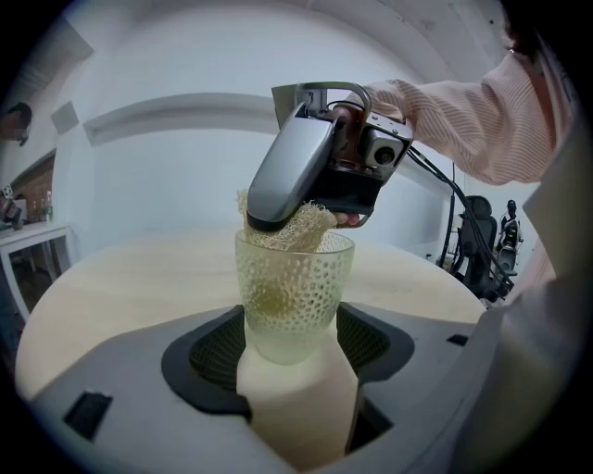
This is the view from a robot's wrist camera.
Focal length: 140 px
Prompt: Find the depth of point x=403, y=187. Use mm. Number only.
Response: 1189

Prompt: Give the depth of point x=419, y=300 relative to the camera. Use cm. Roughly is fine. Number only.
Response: 21

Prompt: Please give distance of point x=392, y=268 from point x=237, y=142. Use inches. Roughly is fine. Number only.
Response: 39

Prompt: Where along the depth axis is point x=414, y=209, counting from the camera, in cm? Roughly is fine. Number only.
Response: 131

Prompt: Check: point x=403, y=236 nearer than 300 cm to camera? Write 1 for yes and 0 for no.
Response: 1

